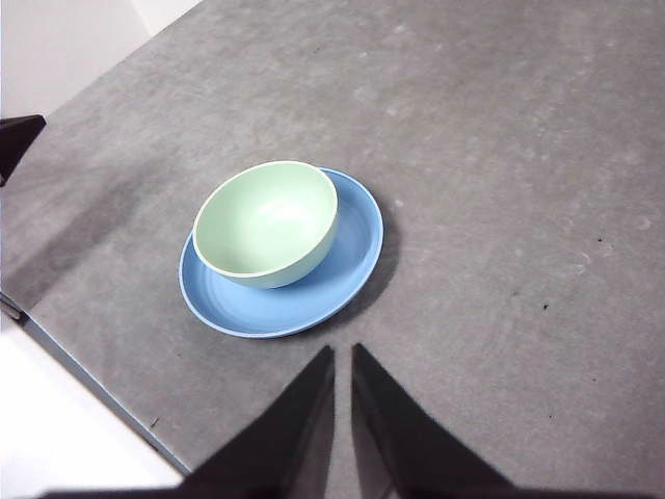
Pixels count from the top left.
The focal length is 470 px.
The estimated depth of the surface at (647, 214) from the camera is 39.9cm.
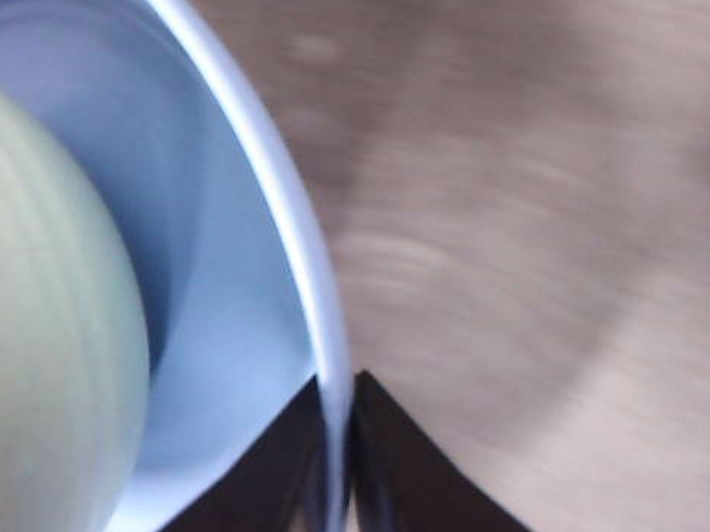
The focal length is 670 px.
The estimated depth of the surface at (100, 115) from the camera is 15.4cm.
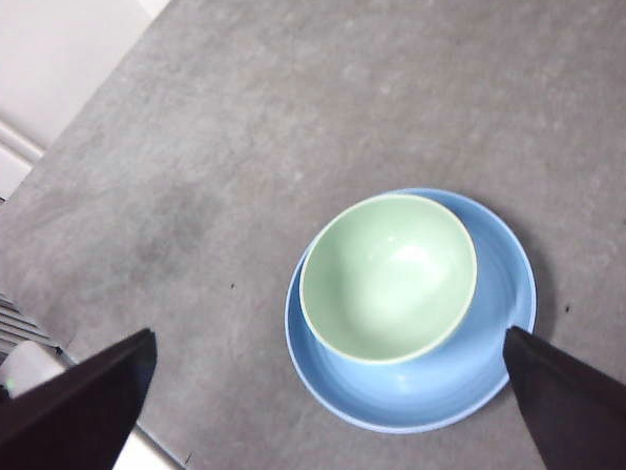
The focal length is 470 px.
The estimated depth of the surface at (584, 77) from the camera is 41.2cm.
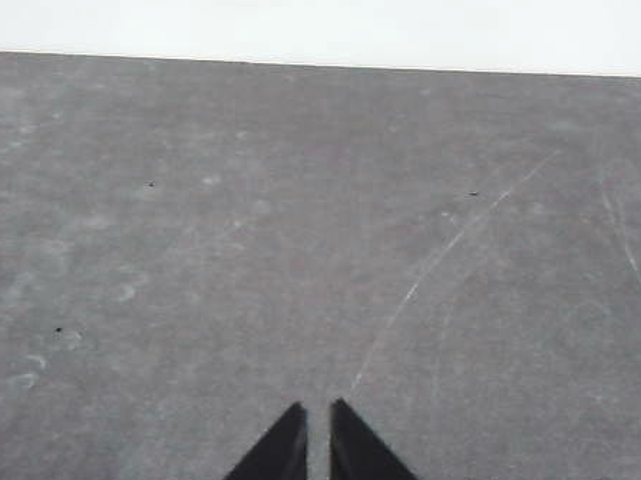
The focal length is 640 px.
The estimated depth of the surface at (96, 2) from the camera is 64.6cm.
